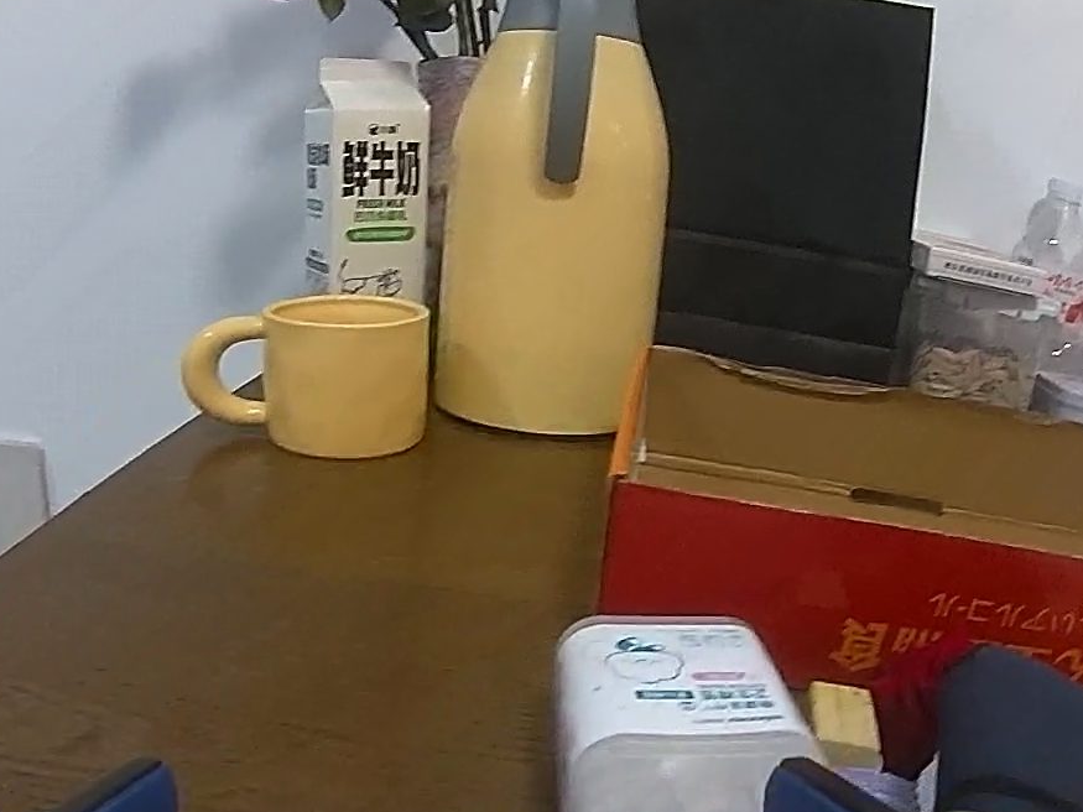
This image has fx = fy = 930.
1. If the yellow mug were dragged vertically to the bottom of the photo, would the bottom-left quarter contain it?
yes
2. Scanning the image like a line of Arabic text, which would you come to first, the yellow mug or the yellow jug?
the yellow jug
